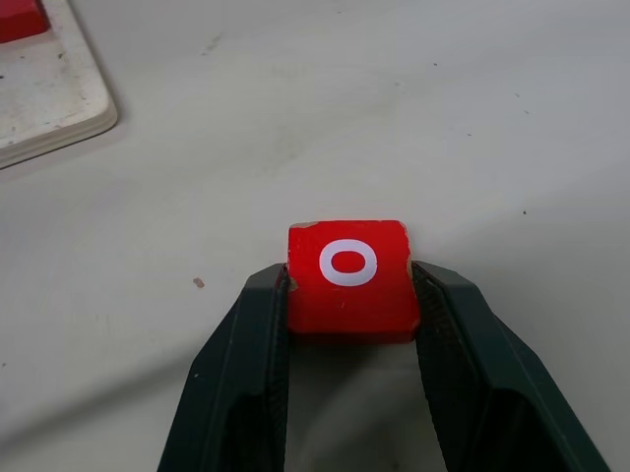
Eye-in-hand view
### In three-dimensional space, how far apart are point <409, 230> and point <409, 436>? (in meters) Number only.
0.051

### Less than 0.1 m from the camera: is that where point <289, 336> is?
Yes.

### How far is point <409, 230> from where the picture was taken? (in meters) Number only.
0.107

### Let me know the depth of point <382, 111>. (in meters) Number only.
0.127

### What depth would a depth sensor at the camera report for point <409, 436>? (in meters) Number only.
0.081

